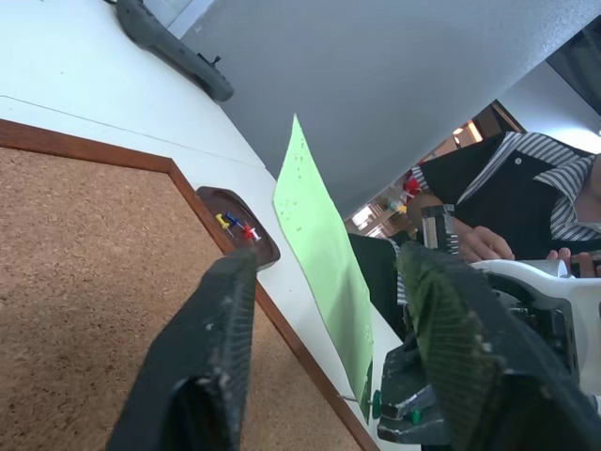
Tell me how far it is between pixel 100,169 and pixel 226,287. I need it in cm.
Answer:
18.5 centimetres
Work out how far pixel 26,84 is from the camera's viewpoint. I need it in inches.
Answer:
9.4 inches
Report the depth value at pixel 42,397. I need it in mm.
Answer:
115 millimetres
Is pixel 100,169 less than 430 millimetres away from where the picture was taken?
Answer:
yes
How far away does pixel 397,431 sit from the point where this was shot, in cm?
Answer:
9.1 centimetres
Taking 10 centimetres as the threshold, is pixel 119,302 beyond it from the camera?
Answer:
yes
